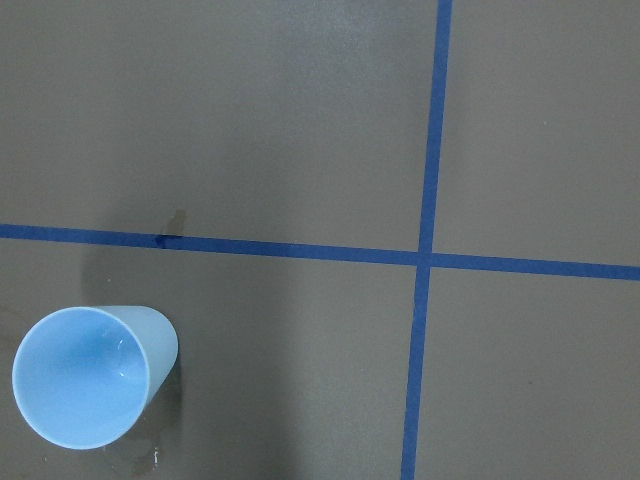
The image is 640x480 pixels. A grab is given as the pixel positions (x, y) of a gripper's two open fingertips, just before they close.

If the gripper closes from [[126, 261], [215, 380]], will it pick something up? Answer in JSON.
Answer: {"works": false, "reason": "slips"}

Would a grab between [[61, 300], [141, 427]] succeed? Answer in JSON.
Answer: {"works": true}

